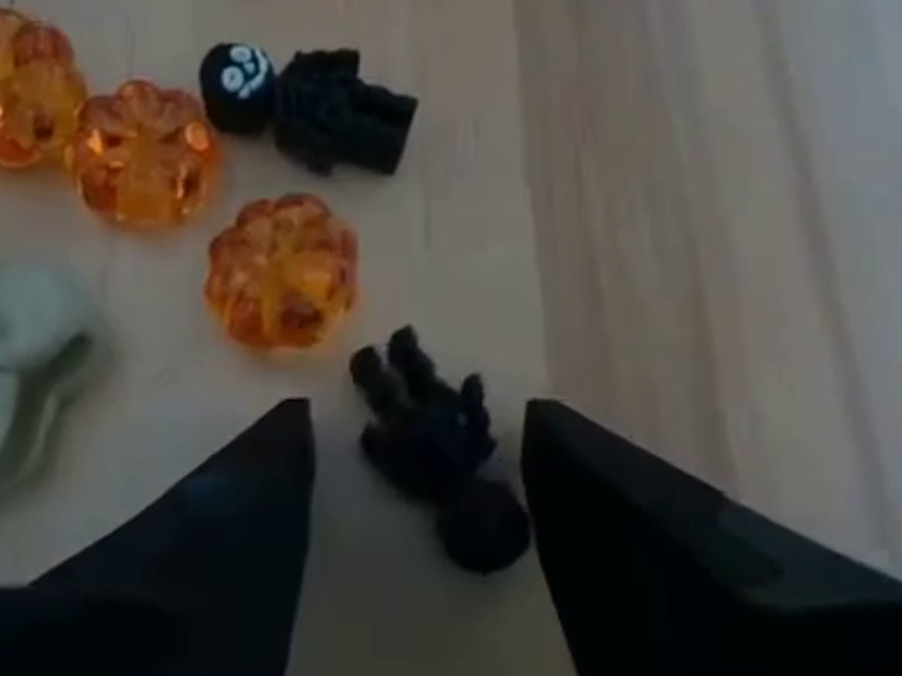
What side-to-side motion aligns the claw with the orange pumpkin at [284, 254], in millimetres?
Left 18 mm
